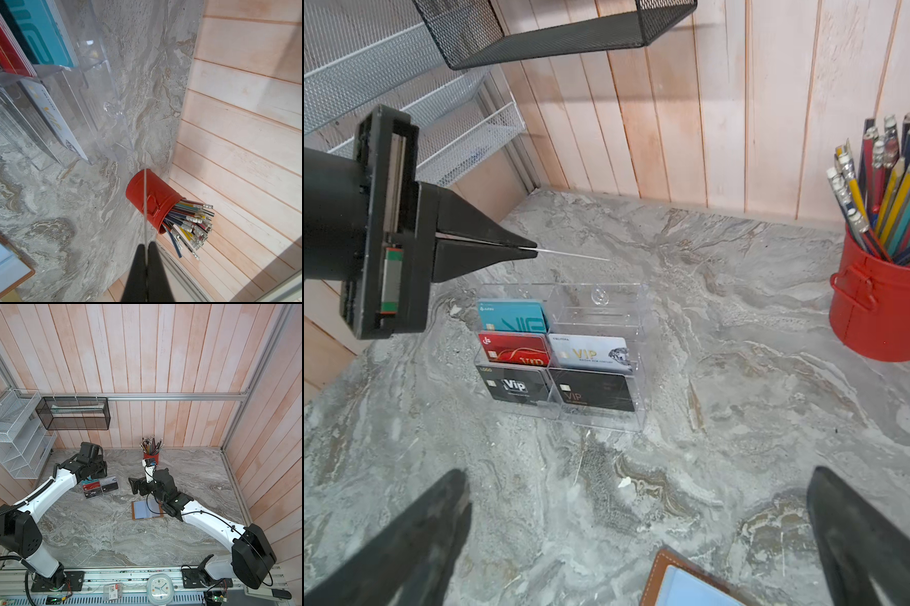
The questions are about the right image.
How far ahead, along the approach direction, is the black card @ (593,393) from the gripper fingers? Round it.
22 cm.
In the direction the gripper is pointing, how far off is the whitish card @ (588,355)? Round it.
23 cm.
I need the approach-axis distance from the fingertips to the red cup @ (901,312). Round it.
18 cm.
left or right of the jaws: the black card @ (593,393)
Left.
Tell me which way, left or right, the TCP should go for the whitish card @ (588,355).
Left.
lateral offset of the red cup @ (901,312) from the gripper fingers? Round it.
Right 22 cm.
